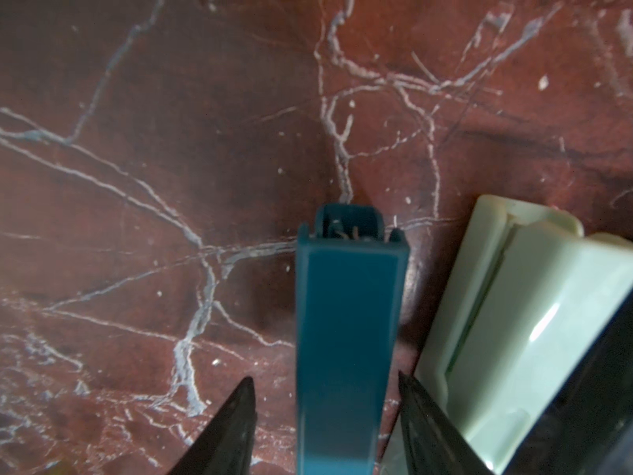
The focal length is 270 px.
Pixel (179, 189) sits 9.1 cm from the camera.
In camera coordinates, pixel (260, 61) has a depth of 7.7 cm.
Pixel (248, 23) sits 7.4 cm from the camera.
The z-distance from the camera to pixel (592, 428) is 9.1 cm.
Pixel (507, 233) lies at roughly 7.6 cm from the camera.
Pixel (412, 386) sits 8.7 cm from the camera.
In this image, the depth of pixel (584, 221) is roughly 8.9 cm.
